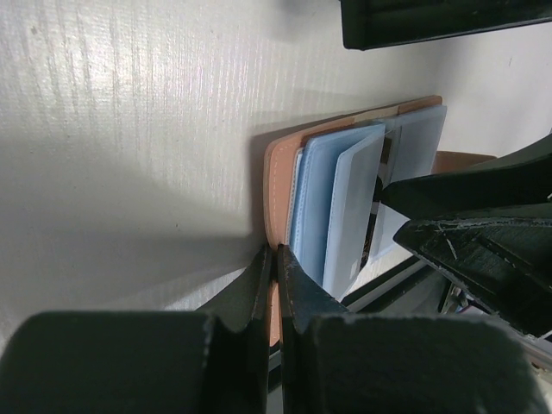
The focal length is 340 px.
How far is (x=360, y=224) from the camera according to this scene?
181mm

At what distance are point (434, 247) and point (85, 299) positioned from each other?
14.2cm

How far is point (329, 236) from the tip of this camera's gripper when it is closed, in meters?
0.030

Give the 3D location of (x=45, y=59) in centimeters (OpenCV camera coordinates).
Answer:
(-5.1, -3.3, 7.3)

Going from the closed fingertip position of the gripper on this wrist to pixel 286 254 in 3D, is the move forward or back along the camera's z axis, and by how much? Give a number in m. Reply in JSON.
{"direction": "back", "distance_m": 0.022}

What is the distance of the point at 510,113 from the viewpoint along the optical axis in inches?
14.12

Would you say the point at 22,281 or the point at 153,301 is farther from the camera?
the point at 153,301

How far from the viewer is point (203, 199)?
11.7 centimetres

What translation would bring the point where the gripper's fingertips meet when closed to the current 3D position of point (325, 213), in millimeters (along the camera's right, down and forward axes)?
(23, -17, 5)

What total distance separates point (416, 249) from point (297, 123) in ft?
0.267

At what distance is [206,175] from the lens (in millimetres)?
114

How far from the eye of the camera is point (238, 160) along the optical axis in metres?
0.122

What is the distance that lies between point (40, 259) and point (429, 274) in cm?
34.1

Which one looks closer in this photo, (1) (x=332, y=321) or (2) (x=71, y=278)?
(1) (x=332, y=321)

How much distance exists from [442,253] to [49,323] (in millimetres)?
159

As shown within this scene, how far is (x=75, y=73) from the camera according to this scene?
0.255 feet

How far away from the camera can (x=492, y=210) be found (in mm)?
151

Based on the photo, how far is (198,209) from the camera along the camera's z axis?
117 millimetres

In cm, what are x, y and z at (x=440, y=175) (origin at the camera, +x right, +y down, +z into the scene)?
(8.7, -2.0, 18.3)

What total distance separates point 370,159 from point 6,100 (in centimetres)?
14.0

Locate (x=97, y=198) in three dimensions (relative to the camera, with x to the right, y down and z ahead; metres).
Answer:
(-0.050, -0.004, 0.091)

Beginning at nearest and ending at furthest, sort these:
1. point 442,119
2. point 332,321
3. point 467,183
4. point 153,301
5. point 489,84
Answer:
point 332,321
point 153,301
point 467,183
point 442,119
point 489,84

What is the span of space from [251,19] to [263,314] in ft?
0.290

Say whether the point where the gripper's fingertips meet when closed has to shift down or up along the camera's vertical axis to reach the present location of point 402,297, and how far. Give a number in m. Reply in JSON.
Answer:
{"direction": "down", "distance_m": 0.062}

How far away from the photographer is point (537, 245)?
0.147 meters

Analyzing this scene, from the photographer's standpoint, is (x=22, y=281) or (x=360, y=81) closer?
(x=22, y=281)

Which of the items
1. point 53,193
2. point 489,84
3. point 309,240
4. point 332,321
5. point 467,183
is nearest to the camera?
point 332,321
